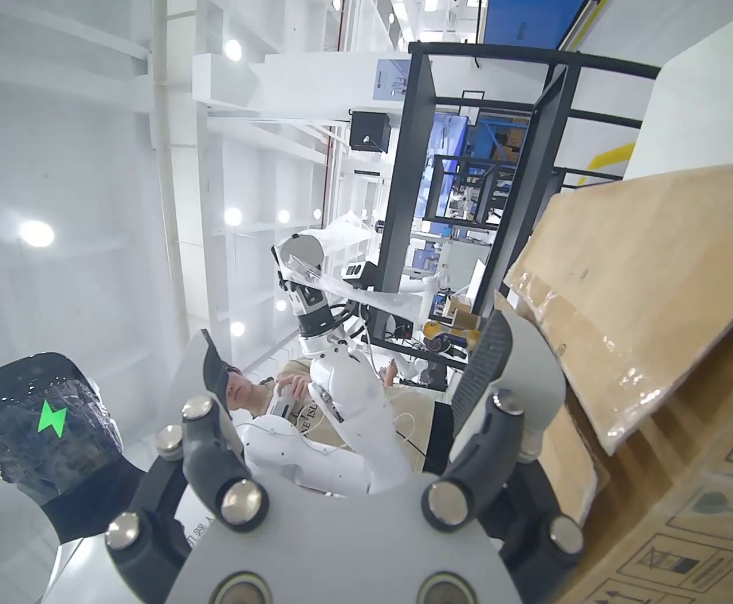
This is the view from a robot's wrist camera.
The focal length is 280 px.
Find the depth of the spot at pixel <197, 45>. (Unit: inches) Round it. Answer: 107 in or so.
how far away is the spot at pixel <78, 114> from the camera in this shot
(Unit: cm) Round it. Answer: Roughly 237 cm.
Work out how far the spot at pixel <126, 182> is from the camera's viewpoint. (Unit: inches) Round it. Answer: Estimated at 114 in.
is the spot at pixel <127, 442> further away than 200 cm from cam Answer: yes
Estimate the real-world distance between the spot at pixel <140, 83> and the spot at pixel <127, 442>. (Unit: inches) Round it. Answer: Looks like 167 in.
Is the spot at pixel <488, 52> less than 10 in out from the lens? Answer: no
